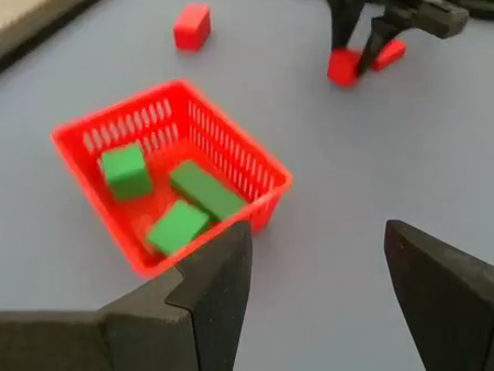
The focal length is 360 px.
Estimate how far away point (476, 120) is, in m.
0.378
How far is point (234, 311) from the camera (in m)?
0.085
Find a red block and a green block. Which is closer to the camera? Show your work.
Red block: pixel (191, 26), depth ≈ 42.1 cm
Green block: pixel (125, 173), depth ≈ 27.2 cm
Depths: 27.2 < 42.1
Answer: green block
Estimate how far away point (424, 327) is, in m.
0.081
